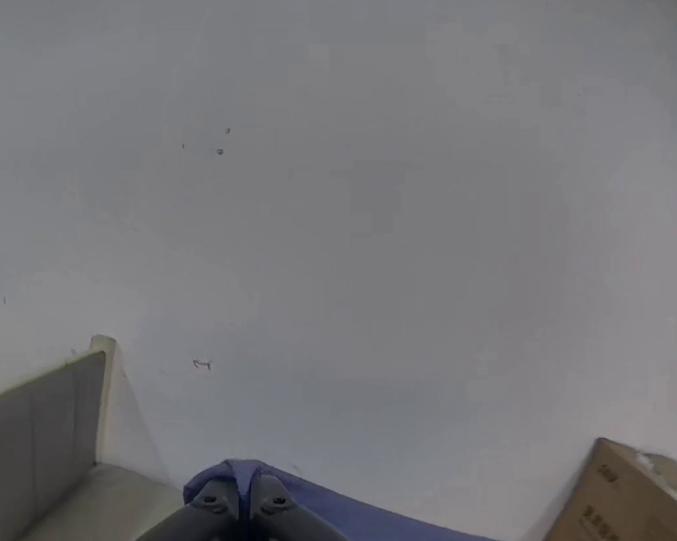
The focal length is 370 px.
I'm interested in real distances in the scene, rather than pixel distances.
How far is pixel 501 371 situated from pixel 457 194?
473mm

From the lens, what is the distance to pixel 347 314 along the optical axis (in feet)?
3.025

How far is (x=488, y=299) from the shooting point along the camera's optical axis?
37.15 inches

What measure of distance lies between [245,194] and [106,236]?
40.5 cm

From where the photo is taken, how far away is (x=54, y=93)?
0.859 meters

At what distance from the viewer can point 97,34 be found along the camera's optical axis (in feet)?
2.839

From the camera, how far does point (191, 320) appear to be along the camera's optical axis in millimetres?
898

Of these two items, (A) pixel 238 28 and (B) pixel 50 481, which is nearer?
(B) pixel 50 481

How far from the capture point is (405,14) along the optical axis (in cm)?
92.2

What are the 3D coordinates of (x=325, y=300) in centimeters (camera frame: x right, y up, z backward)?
(-3.1, -7.3, -91.9)

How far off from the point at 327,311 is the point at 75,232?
0.742 m

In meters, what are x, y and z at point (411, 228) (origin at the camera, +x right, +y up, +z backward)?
(0.182, 0.106, -0.929)

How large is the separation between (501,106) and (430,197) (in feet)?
1.173

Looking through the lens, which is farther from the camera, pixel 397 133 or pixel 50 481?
pixel 397 133

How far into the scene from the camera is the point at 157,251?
2.919 ft

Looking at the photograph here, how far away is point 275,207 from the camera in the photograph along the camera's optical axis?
90.7 cm

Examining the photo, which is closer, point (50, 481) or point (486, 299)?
point (50, 481)

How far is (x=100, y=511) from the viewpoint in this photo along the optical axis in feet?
2.149

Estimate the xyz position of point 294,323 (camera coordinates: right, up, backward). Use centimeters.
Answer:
(-10.8, -13.0, -91.4)

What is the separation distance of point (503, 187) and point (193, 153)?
0.811m

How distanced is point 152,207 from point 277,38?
1.895 feet
